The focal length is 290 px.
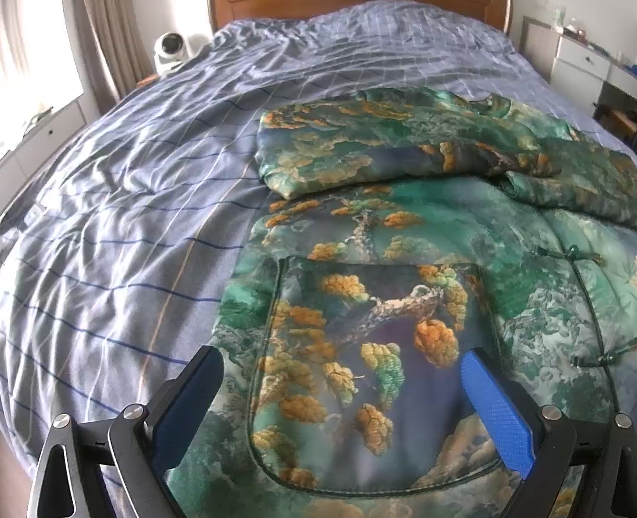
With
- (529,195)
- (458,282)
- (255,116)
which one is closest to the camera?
(458,282)

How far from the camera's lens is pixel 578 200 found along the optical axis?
0.711 feet

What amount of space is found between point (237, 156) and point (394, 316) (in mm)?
278

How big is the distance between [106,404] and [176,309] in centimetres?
9.7

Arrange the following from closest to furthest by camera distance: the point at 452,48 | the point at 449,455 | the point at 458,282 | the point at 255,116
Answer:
the point at 449,455 < the point at 458,282 < the point at 255,116 < the point at 452,48

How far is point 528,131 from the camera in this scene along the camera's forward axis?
0.292m

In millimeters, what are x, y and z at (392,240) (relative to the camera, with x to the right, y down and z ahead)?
(52, -13, 206)

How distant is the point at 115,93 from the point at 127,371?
2.233 metres

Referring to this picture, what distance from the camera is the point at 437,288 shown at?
0.173 meters

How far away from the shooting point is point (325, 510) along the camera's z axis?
0.099 meters

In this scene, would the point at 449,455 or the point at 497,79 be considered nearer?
the point at 449,455

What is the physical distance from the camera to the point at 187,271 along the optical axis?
0.746ft

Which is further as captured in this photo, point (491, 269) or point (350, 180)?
point (350, 180)

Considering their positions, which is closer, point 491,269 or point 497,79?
point 491,269

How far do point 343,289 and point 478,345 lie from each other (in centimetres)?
8.8

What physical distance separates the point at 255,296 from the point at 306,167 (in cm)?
13.2

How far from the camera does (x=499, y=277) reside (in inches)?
6.99

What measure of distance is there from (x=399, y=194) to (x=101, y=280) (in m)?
0.300

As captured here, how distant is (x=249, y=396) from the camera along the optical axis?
0.465ft

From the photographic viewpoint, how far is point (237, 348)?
0.534 ft

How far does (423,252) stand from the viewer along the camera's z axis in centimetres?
19.6

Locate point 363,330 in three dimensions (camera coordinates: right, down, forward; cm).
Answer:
(2.5, 4.0, 16.2)

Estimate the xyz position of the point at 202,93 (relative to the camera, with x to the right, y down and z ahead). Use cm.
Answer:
(-28.2, -39.2, 59.0)
